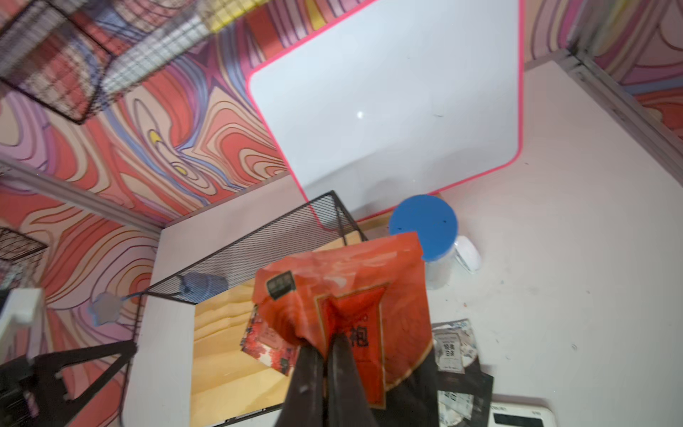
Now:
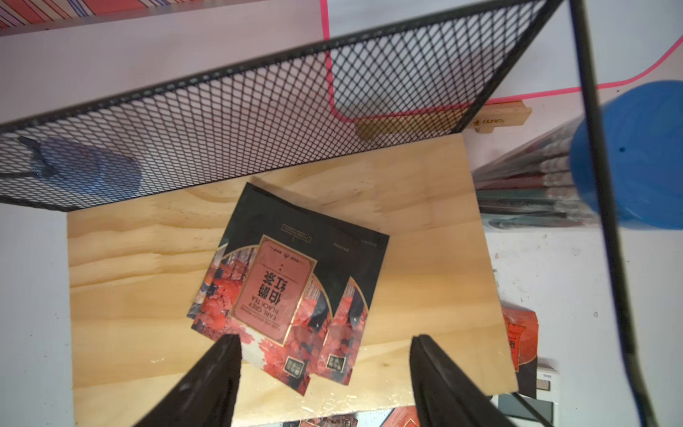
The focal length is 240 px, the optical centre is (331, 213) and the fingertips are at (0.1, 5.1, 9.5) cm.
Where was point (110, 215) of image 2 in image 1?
[211, 302]
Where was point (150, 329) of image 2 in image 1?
[226, 356]
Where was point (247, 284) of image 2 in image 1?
[264, 322]
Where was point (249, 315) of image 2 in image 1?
[264, 338]
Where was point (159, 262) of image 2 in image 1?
[229, 321]
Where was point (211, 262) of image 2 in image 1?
[250, 316]
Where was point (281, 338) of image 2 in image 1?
[277, 347]
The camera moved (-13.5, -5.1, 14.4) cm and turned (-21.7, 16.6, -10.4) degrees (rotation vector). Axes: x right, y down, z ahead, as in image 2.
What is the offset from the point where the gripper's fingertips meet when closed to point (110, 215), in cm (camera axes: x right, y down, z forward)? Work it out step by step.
In image 1: (211, 302)
Lens distortion: small, but non-square pixels can throw off triangulation
Depth by eye ≈ 17.8 cm
Right of the camera = (x − centre x) × depth / focal length = (110 − 331) × 17.8 / 240 = -16.4 cm
Down from the camera = (y − centre y) × depth / focal length = (215 − 213) × 17.8 / 240 = 0.1 cm
Offset = (right, down, depth) − fingertips = (-16.4, 0.1, 17.8) − (0.1, 5.1, 9.5) = (-16.5, -5.0, 8.3) cm
Between the fingers? no
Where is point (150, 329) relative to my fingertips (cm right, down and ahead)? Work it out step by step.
In image 1: (226, 356)
Lens distortion: small, but non-square pixels can throw off triangulation
Depth by eye ≈ 16.5 cm
Right of the camera ≈ -12.5 cm
Down from the camera ≈ 7.5 cm
Offset = (right, down, depth) − fingertips = (-12.5, 7.5, 16.5) − (0.1, 5.1, 9.5) = (-12.6, 2.4, 7.0) cm
Between the fingers? no
